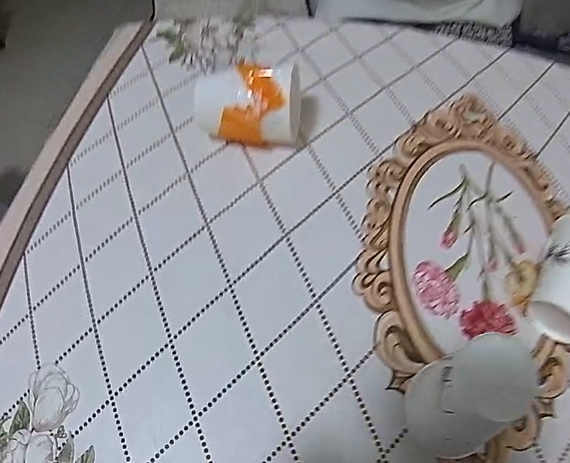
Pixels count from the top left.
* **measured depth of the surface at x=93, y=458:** 29.4 cm
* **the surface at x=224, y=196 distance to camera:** 42.1 cm
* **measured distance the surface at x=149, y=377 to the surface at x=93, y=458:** 7.8 cm
